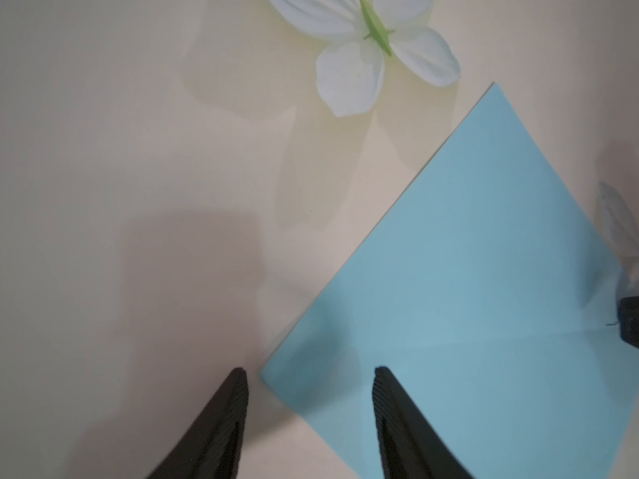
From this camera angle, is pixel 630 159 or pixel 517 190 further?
pixel 630 159

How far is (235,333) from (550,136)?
8.59 inches

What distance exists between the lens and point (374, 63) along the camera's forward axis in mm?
134

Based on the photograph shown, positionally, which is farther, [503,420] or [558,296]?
[558,296]

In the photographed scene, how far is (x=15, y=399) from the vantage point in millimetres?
80

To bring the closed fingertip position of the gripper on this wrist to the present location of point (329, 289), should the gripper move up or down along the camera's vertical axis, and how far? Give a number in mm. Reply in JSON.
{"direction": "up", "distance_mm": 28}

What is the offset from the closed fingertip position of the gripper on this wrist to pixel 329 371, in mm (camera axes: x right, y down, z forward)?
(6, 3, 16)

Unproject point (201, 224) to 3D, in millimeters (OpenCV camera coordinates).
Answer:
(-45, -5, 101)

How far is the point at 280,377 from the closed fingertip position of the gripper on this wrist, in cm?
1.7

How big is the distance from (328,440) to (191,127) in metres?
0.129

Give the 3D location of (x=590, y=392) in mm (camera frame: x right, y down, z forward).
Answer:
(159, 84, 164)

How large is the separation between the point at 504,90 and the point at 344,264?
0.149 metres

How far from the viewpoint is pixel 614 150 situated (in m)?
0.198

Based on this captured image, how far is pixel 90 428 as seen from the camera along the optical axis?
0.280ft

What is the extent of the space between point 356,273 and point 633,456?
214mm

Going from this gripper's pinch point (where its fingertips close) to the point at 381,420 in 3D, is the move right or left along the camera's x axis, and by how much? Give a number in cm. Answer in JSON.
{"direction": "right", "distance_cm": 2.2}

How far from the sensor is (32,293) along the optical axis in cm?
8.3

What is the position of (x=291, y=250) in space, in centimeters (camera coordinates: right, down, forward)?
(-1.2, 0.4, 11.2)

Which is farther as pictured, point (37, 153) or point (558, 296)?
point (558, 296)

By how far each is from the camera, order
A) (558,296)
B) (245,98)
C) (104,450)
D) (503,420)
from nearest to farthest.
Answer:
(104,450) < (245,98) < (503,420) < (558,296)

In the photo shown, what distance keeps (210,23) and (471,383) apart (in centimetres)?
19.6

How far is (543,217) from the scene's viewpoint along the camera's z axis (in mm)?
164

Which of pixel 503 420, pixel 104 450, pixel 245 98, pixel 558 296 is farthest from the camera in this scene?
pixel 558 296

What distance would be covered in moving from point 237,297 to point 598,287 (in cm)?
22.0

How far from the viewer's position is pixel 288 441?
0.346 ft

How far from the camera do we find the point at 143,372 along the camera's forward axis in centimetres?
9.1

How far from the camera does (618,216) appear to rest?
191mm
